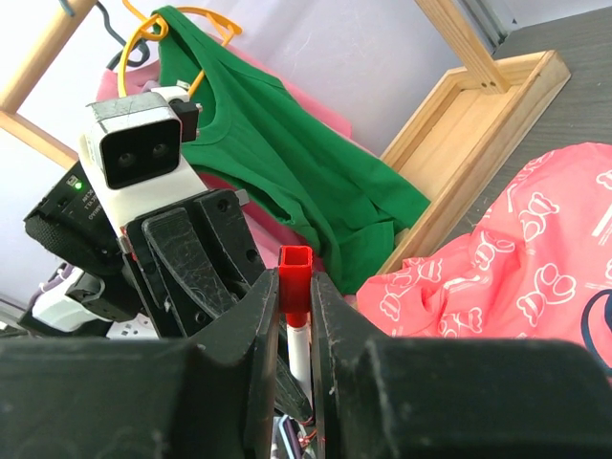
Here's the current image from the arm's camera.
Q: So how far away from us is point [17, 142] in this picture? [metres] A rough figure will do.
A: It's about 0.61 metres away.
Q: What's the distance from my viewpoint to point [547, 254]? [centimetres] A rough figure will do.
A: The camera is 37 centimetres from point [547, 254].
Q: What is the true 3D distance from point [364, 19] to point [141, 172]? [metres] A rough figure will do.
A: approx 0.67 metres
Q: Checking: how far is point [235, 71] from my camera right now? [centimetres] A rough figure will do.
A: 54 centimetres from the camera.
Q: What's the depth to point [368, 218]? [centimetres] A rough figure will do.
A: Around 64 centimetres.
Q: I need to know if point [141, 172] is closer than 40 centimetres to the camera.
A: Yep.
